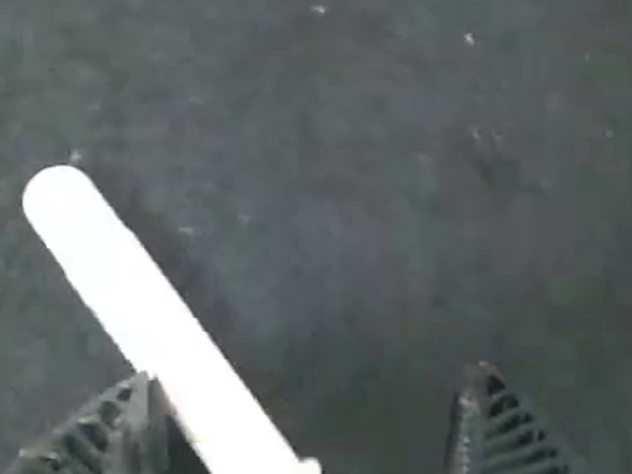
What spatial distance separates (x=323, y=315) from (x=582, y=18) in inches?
2.67

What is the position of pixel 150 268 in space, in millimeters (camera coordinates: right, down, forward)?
(-27, 5, 125)

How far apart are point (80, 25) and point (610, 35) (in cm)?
9.1

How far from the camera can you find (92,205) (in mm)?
124

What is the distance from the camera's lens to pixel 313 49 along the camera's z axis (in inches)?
5.45

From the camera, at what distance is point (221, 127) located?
0.135 metres

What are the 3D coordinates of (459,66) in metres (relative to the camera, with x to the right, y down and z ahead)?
(0.024, -0.029, 0.141)

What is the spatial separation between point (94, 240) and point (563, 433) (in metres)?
0.085

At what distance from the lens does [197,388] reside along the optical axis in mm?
118

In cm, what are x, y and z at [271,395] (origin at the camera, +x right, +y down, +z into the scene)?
(-0.7, 2.7, 13.2)

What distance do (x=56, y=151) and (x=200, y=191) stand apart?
0.025 m

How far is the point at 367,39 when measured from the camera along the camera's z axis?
0.459 ft

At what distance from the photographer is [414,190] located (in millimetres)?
139

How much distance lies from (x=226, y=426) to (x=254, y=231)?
3.4cm

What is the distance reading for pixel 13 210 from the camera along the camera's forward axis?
130mm

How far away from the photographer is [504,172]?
0.141 meters

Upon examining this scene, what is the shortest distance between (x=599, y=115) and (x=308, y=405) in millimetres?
71

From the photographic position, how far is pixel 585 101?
144 mm
